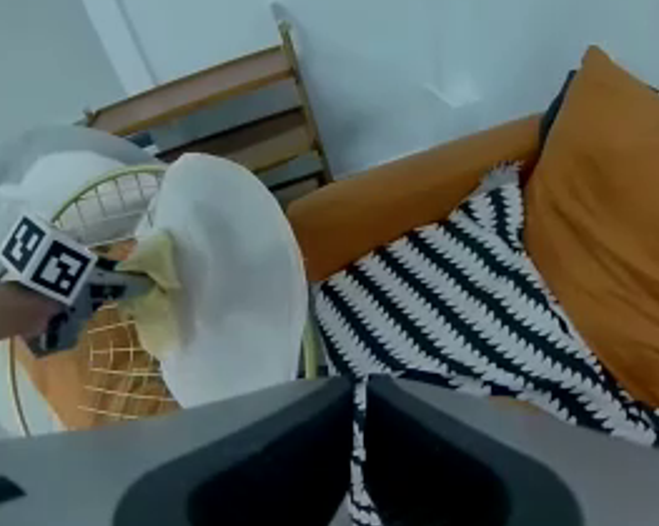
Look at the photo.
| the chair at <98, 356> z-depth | 67 centimetres |
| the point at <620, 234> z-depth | 45 centimetres |
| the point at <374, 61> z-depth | 116 centimetres |
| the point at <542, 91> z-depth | 78 centimetres |
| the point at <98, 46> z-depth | 104 centimetres |
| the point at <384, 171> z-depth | 71 centimetres |
